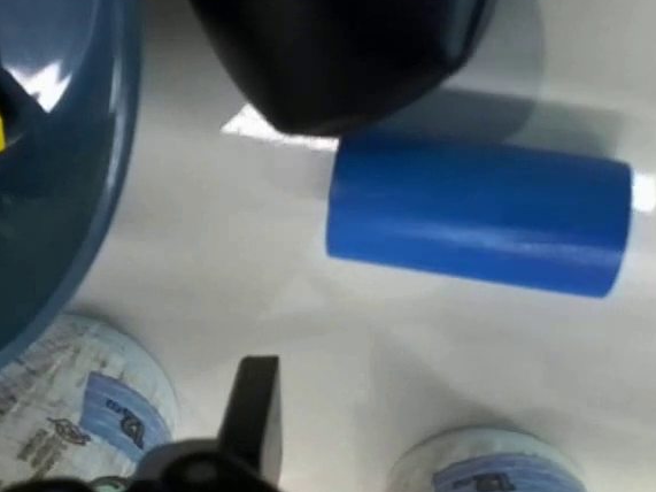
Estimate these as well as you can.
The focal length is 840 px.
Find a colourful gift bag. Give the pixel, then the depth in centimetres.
not found
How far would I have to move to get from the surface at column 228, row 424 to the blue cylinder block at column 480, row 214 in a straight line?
6.7 cm
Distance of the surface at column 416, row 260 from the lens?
17.3 cm
